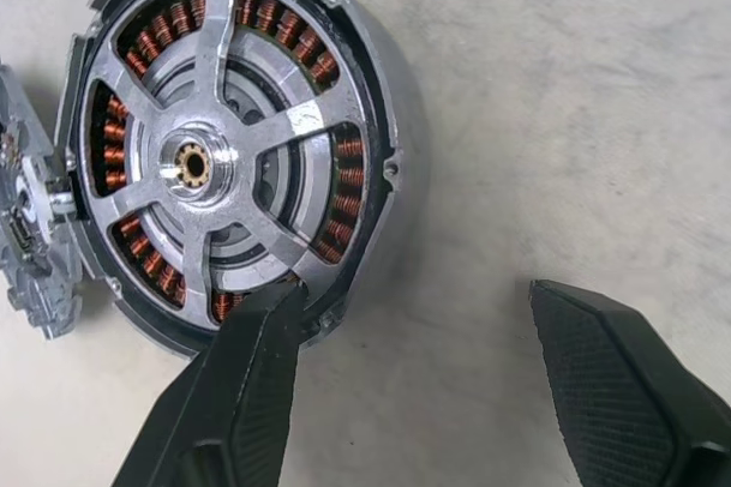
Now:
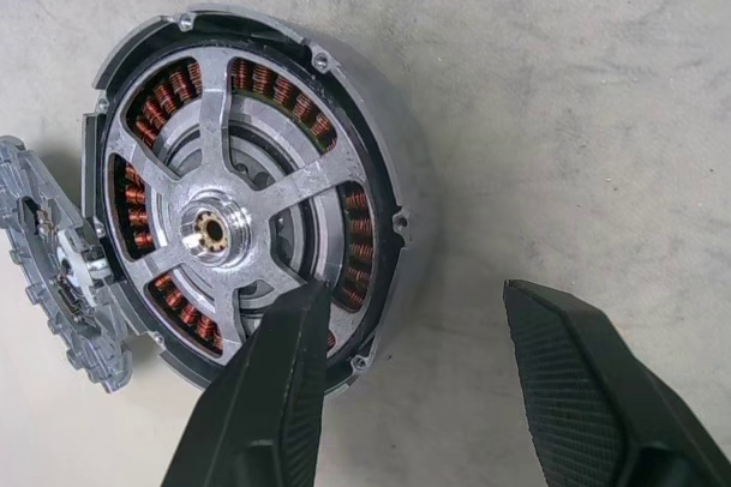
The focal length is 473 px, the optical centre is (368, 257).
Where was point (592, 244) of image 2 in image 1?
[588, 247]
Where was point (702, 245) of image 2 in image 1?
[698, 260]
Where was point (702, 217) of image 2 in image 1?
[701, 232]
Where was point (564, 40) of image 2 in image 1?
[588, 38]
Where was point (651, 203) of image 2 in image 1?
[652, 211]
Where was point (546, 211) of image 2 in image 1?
[547, 208]
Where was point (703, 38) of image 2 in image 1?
[724, 53]
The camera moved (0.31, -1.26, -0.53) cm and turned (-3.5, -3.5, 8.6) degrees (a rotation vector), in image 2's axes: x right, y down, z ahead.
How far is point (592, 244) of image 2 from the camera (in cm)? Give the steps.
Match in image 1: (588, 247)
Lens distortion: small
Corrected for the turn = (588, 247) rotated by (3.5, 3.5, -8.6) degrees = (619, 181)
Shift in y = 181 − 244 = -63 px
Pixels from centre = 181 − 257 = -76 px
Depth = (focal length × move down − pixels from centre × move ahead) / shift = (473 × (-1.26) − (-76) × (-0.53)) / (-63) = (-595.98 − 40.28) / (-63) = -636.26 / (-63) = 10.1 cm
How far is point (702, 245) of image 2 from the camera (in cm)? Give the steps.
Match in image 1: (698, 260)
Lens distortion: small
Corrected for the turn = (698, 260) rotated by (3.5, 3.5, -8.6) degrees = (739, 176)
Shift in y = 176 − 245 = -69 px
Pixels from centre = 176 − 257 = -81 px
Depth = (focal length × move down − pixels from centre × move ahead) / shift = (473 × (-1.26) − (-81) × (-0.53)) / (-69) = (-595.98 − 42.93) / (-69) = -638.91 / (-69) = 9.3 cm
